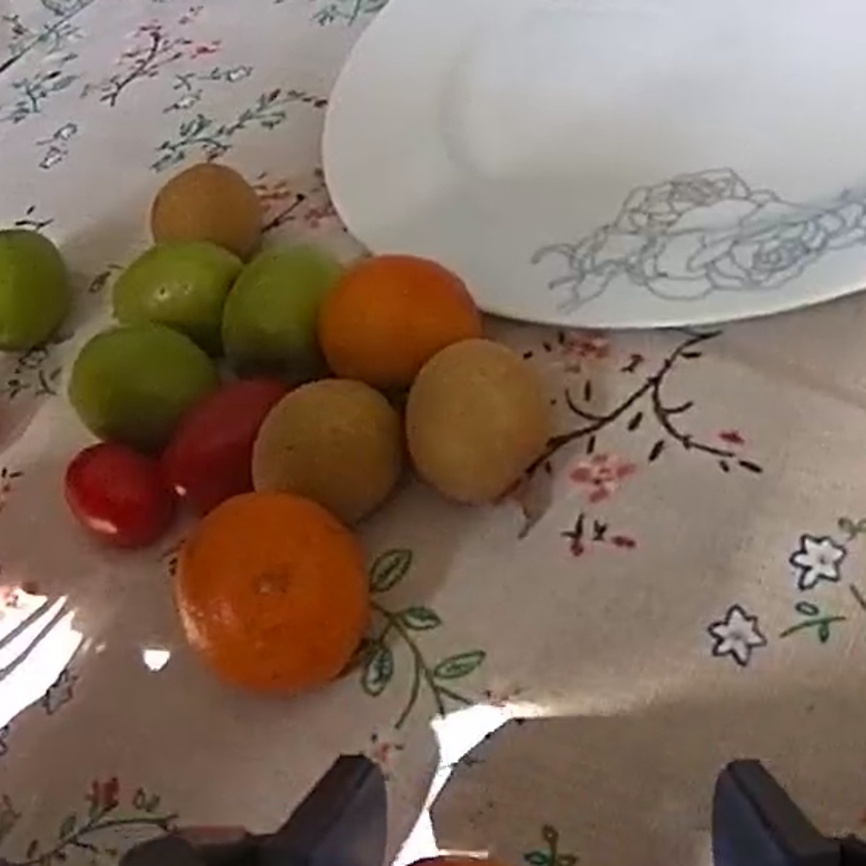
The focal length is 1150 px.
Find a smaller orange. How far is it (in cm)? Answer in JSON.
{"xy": [394, 311], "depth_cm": 21.4}
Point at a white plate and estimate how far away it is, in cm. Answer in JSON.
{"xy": [720, 81], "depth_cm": 26.8}
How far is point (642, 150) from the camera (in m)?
0.260
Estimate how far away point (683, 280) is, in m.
0.221
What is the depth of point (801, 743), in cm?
17.5
